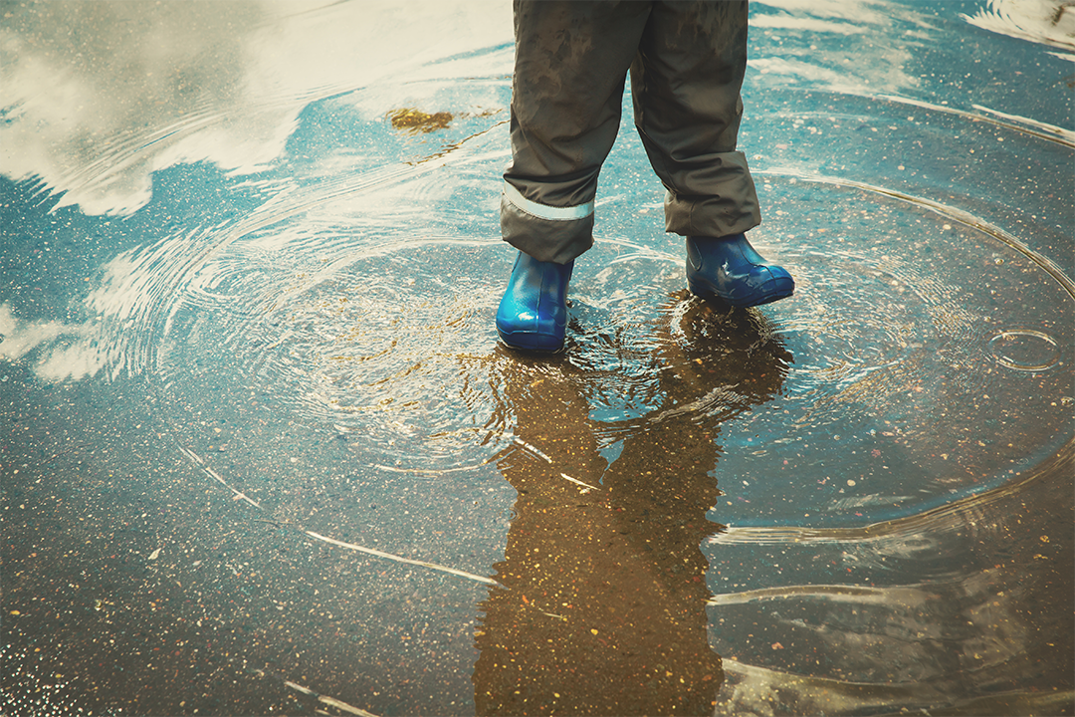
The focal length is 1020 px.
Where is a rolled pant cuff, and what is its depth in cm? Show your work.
Pixel: (709, 216)
Endpoints: (664, 214), (760, 218)
Size in pixels = sqrt((760 - 664)^2 + (218 - 214)^2) = 96 px
Actual size: about 12.7 cm
Distance = focal length * actual size / size in pixels = 1020 * 12.7 / 96 = 134.9 cm
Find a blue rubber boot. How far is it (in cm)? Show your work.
Pixel: (735, 272)
Endpoints: (687, 256), (793, 293)
Size in pixels = sqrt((793 - 687)^2 + (293 - 256)^2) = 112 px
Actual size: about 14.9 cm
Distance = focal length * actual size / size in pixels = 1020 * 14.9 / 112 = 135.7 cm
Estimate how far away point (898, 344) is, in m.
1.327
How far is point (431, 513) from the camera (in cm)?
113.7
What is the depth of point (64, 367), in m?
1.355
